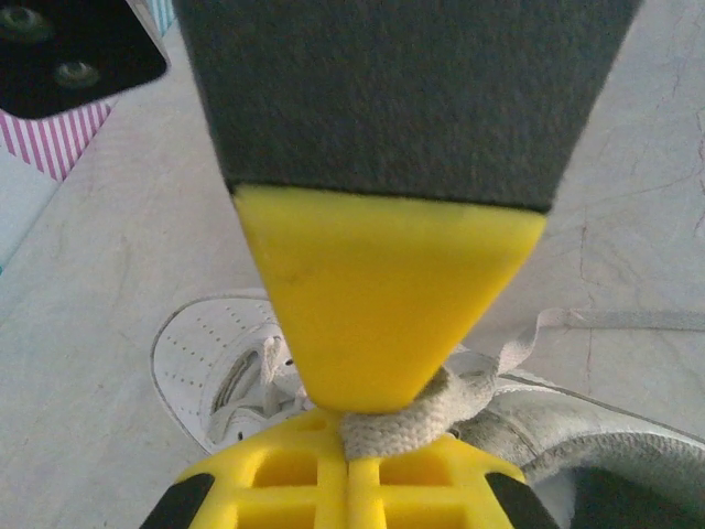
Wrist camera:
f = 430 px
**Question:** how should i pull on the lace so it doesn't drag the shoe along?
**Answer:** pull gently and slowly

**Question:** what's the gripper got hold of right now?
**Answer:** a whitish shoelace

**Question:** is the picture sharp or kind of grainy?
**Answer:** it's a bit grainy and soft, though you can still make things out.

**Question:** closer one? the shoe at pixel <216, 359> / the spot at <149, 58>
Tell me briefly.
**Answer:** The spot at <149, 58>.

